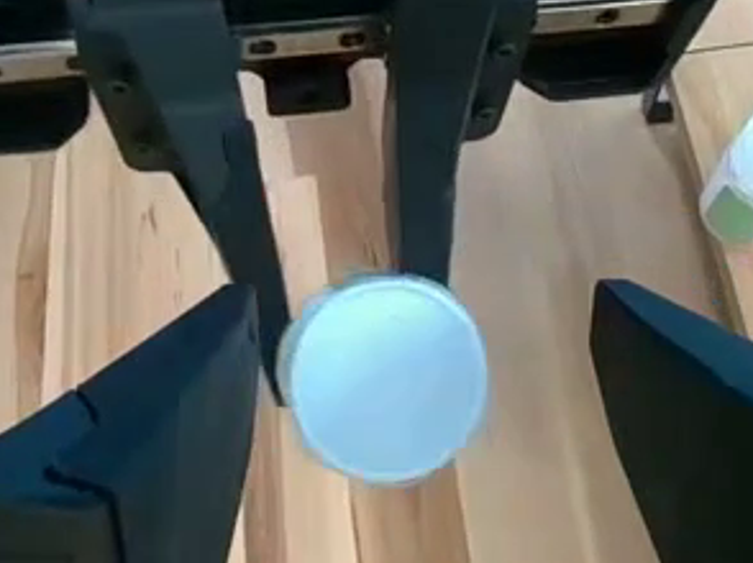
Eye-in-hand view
How broad is the white cap at x=380, y=372?
[A] 29 mm [B] 15 mm
-> A
